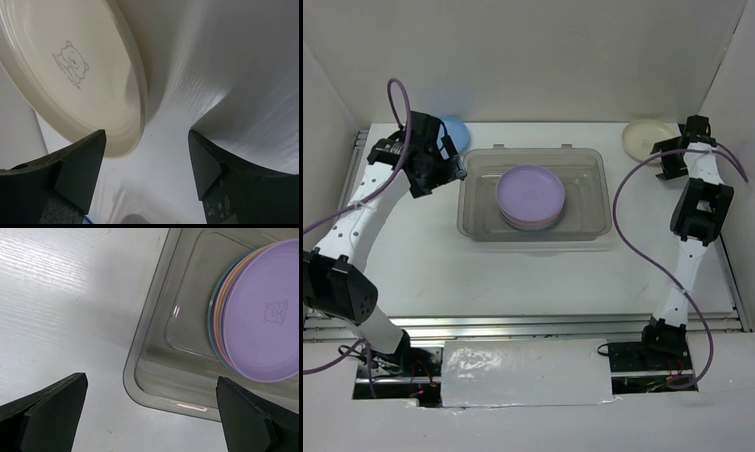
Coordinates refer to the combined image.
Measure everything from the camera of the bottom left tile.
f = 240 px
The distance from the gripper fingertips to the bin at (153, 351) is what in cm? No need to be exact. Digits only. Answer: 22
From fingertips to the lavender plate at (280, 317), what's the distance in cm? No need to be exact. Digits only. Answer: 28
